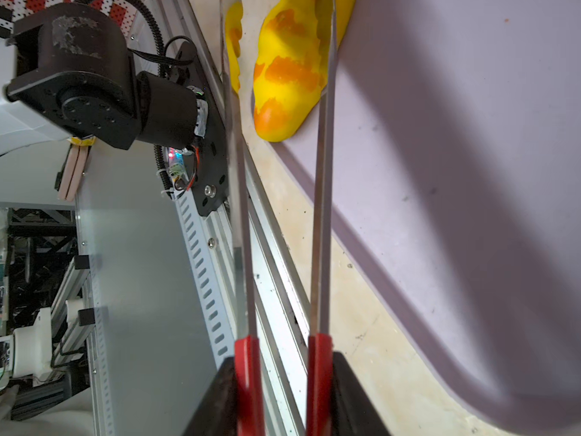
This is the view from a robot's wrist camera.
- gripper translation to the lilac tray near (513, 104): 10.6 cm right, 7.0 cm up, 7.4 cm forward
